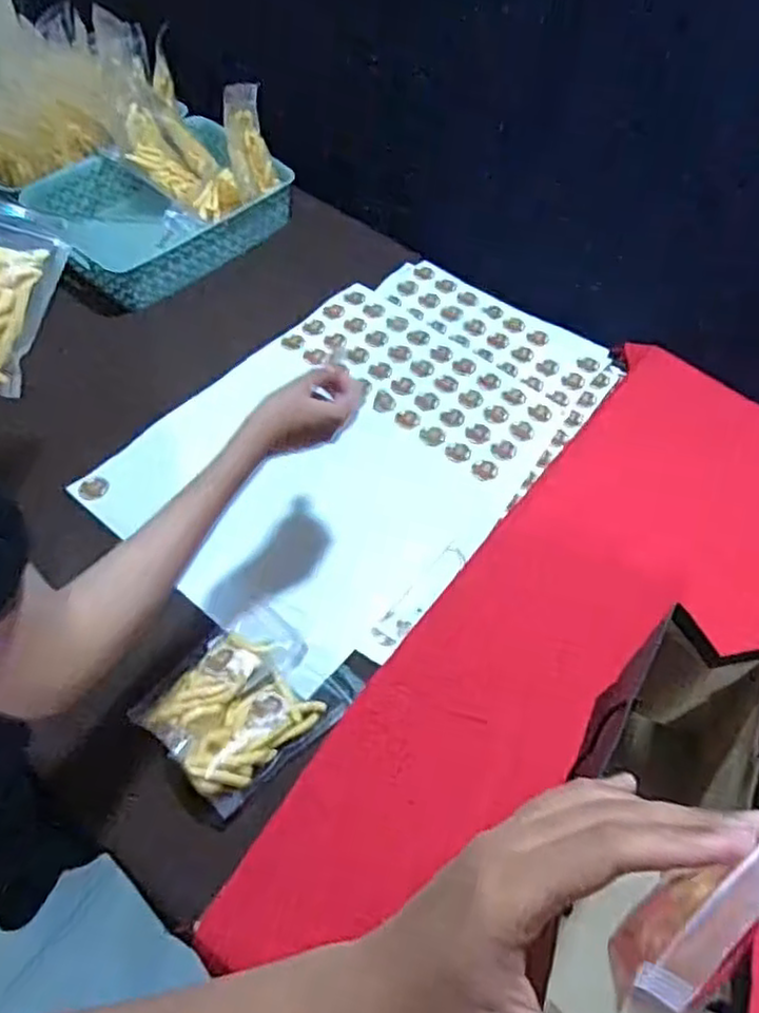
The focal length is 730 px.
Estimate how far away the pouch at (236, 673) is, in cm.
68.1
